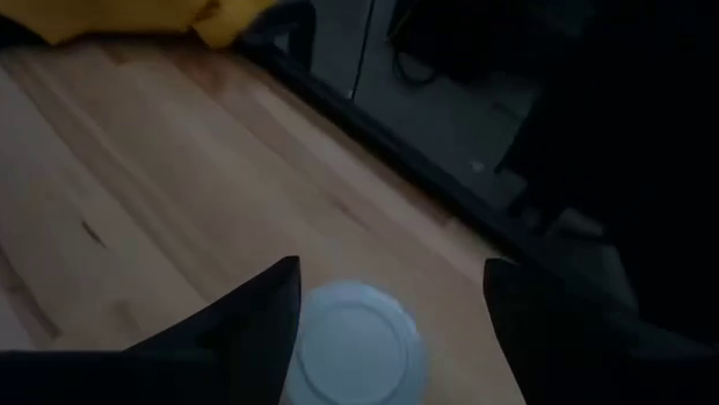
What distance separates the lid at pixel <355, 346> from the camera?
(a) 18 cm
(b) 31 cm
(c) 11 cm

(c)

What distance is there between the lid at pixel <355, 346> and pixel <319, 99>?
(a) 14 cm
(b) 57 cm
(c) 28 cm

(c)

How far does the camera sit from pixel <319, 99>?
(a) 71 cm
(b) 36 cm
(c) 18 cm
(d) 9 cm

(b)

is pixel <251, 77> behind pixel <341, 346> depth-wise
(a) No
(b) Yes

(b)

Would you say pixel <151, 19> sits under 70 cm away from the camera?
(a) Yes
(b) No

(a)

